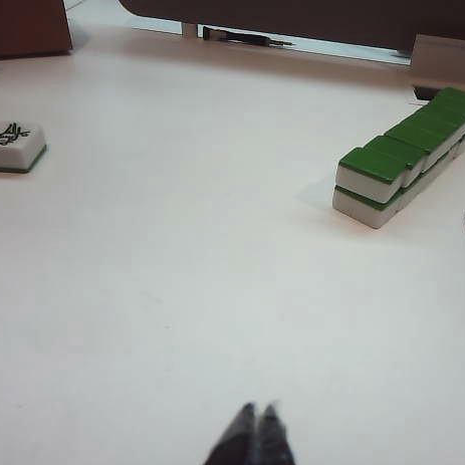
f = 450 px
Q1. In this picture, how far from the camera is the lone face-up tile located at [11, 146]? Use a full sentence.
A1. The depth of the lone face-up tile located at [11, 146] is 0.342 m.

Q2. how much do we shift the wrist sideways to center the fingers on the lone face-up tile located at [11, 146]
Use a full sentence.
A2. The arm's lateral step to align the jaws with the lone face-up tile located at [11, 146] is 0.209 m to the left.

